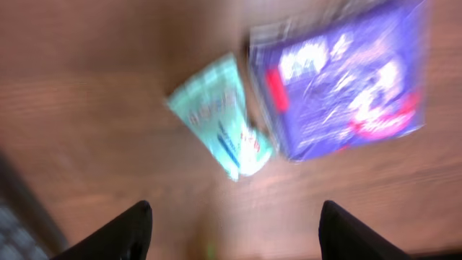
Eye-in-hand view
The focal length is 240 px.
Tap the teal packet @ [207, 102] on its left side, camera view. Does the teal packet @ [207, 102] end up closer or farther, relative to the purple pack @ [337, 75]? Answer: Closer
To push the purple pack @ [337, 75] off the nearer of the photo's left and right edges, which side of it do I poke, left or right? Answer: Left
